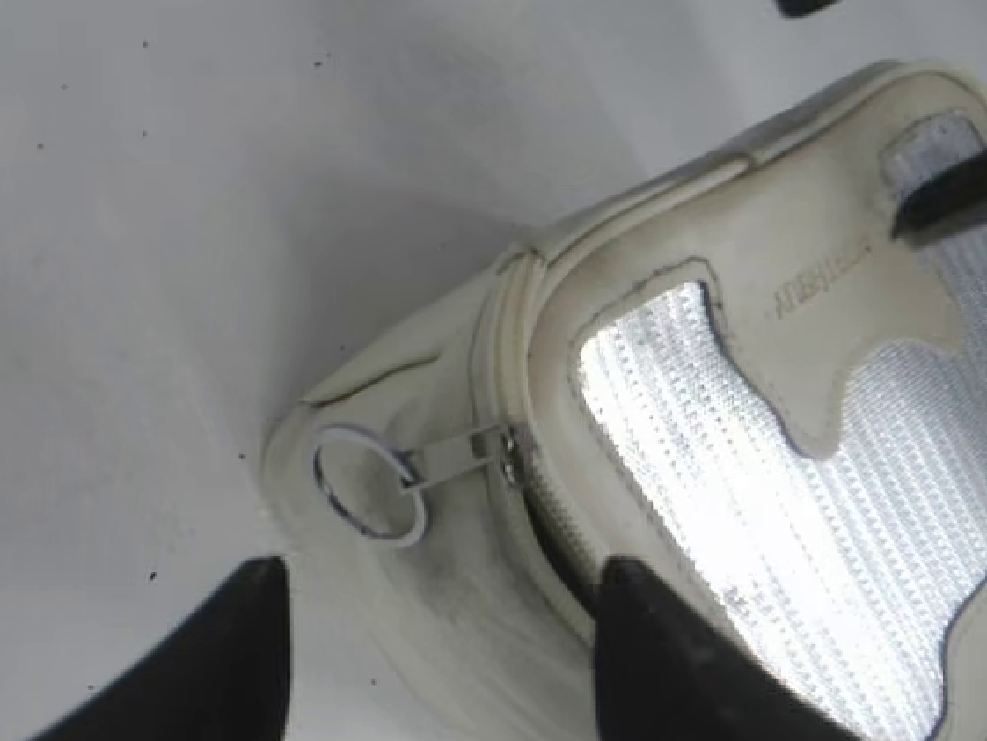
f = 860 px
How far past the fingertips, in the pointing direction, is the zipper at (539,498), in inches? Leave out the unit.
1.3
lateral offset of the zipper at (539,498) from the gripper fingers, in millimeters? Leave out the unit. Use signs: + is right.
+17
